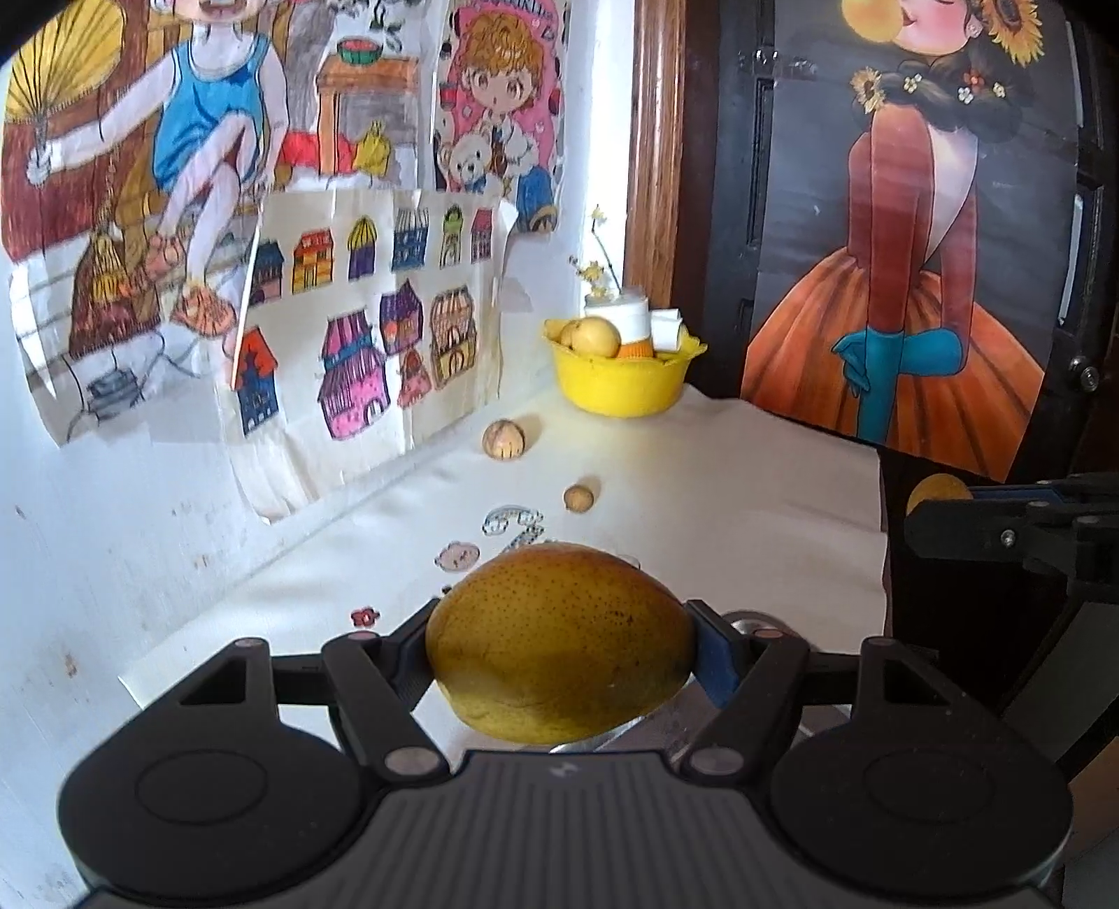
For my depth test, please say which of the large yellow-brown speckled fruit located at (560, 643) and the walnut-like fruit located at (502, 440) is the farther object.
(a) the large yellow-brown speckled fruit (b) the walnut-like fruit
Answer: b
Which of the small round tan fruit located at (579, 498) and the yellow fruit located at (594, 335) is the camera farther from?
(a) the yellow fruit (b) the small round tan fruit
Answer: a
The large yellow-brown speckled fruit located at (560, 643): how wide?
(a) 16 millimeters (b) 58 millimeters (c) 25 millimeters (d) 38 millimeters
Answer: b
